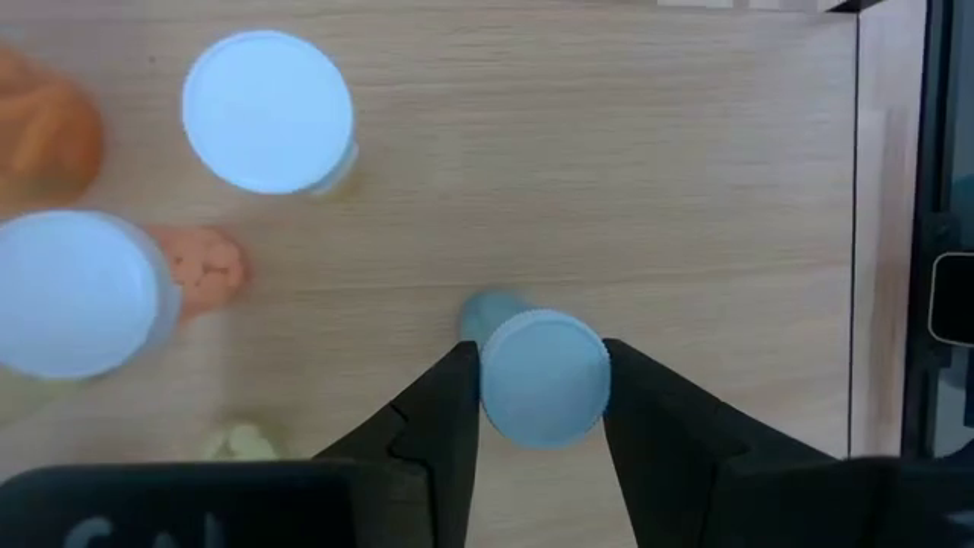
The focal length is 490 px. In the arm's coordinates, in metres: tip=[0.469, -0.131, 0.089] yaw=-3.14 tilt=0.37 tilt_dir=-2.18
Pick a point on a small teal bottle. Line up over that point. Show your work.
Small teal bottle: at (544, 378)
Spot straight below the gripper: (537, 365)
Gap right in the image ≈ -0.003 m
Gap up in the image ≈ 0.001 m
Image right, in the arm's axes = (cos(yaw), sin(yaw)) = (cos(-3.14), sin(-3.14)) = (-1.000, -0.002)
Image up, in the arm's axes = (-sin(yaw), cos(yaw)) = (0.002, -1.000)
Move = gap right × image right + gap up × image up = -0.003 × (-1.000, -0.002) + 0.001 × (0.002, -1.000) = (0.003, -0.001) m
New position = tip + move = (0.469, -0.131) + (0.003, -0.001) = (0.472, -0.132) m
Distance to move = √(0.003² + (-0.001)²) = 0.003 m
Lined up before moving (within 0.02 m)? 0.003 < 0.02, so yes
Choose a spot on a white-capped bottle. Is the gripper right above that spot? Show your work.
White-capped bottle: at (270, 113)
Spot straight below the gripper: (537, 365)
Gap right in the image ≈ -0.050 m
Gap up in the image ≈ 0.046 m
Image right, in the arm's axes = (cos(yaw), sin(yaw)) = (cos(-3.14), sin(-3.14)) = (-1.000, -0.002)
Image up, in the arm's axes = (-sin(yaw), cos(yaw)) = (0.002, -1.000)
Move = gap right × image right + gap up × image up = -0.050 × (-1.000, -0.002) + 0.046 × (0.002, -1.000) = (0.050, -0.046) m
New position = tip + move = (0.469, -0.131) + (0.050, -0.046) = (0.519, -0.177) m
Distance to move = √(0.050² + (-0.046)²) = 0.068 m
Lined up (within 0.02 m)? 0.068 ≥ 0.02, so no
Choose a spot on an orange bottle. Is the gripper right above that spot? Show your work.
Orange bottle: at (84, 294)
Spot straight below the gripper: (537, 365)
Gap right in the image ≈ -0.077 m
Gap up in the image ≈ 0.018 m
Image right, in the arm's axes = (cos(yaw), sin(yaw)) = (cos(-3.14), sin(-3.14)) = (-1.000, -0.002)
Image up, in the arm's axes = (-sin(yaw), cos(yaw)) = (0.002, -1.000)
Move = gap right × image right + gap up × image up = -0.077 × (-1.000, -0.002) + 0.018 × (0.002, -1.000) = (0.077, -0.018) m
New position = tip + move = (0.469, -0.131) + (0.077, -0.018) = (0.546, -0.149) m
Distance to move = √(0.077² + (-0.018)²) = 0.079 m
Lined up (within 0.02 m)? 0.079 ≥ 0.02, so no
